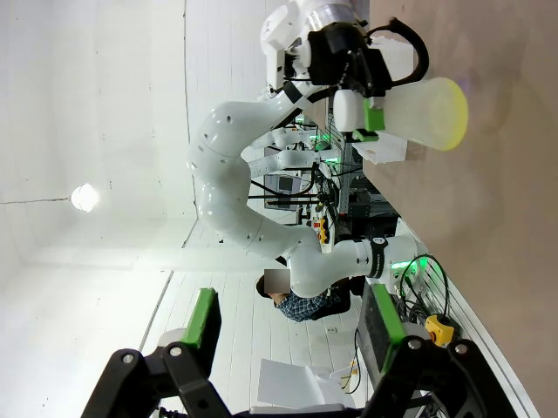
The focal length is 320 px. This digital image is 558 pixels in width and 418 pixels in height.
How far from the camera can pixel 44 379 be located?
2.075 metres

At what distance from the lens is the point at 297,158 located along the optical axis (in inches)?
78.75

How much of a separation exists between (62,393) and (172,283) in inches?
75.28

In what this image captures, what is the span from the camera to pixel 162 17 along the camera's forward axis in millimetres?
3691

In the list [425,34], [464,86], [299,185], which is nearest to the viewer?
[464,86]

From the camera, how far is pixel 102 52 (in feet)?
12.337

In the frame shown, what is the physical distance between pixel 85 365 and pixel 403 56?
10.798ft

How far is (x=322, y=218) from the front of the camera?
2.296 meters

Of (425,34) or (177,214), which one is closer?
(425,34)

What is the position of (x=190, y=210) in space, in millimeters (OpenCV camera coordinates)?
(-1475, -66, 5059)

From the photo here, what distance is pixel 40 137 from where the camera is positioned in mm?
4048

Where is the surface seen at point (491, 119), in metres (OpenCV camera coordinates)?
(0.304, -0.136, 0.368)

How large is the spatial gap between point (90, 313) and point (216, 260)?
70.29 inches

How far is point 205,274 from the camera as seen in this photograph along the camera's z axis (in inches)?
150.82

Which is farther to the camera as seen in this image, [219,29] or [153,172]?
[153,172]

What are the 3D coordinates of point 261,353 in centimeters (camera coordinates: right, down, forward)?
(-16.8, 130.4, 276.0)

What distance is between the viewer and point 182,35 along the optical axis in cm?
383.9

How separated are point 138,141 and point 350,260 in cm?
445.7

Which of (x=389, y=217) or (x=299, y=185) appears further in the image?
(x=299, y=185)

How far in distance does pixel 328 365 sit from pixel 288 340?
484mm

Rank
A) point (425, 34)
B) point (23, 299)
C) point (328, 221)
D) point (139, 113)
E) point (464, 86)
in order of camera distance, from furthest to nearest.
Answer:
point (139, 113), point (23, 299), point (328, 221), point (425, 34), point (464, 86)

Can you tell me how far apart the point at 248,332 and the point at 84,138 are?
12.804 feet

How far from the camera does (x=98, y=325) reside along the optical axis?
2.876m
